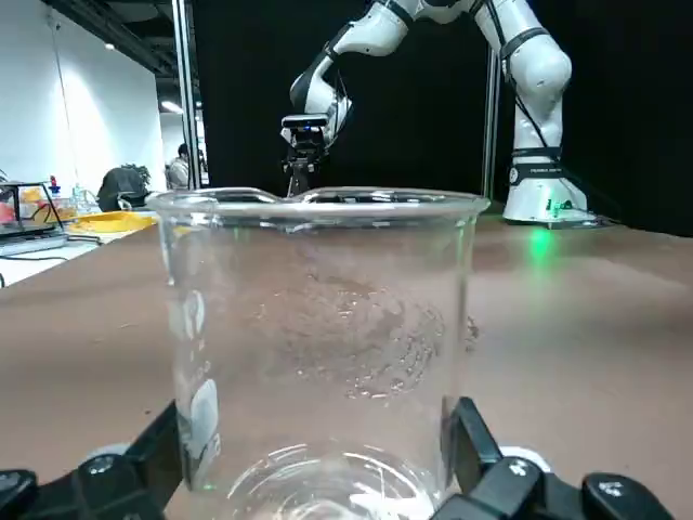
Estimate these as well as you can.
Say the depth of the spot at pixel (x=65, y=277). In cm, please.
60.7 cm, roughly.
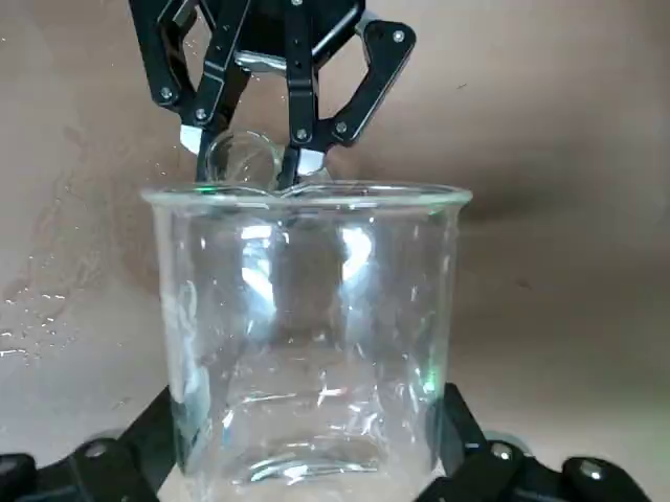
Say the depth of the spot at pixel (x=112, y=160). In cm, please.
33.9 cm, roughly.
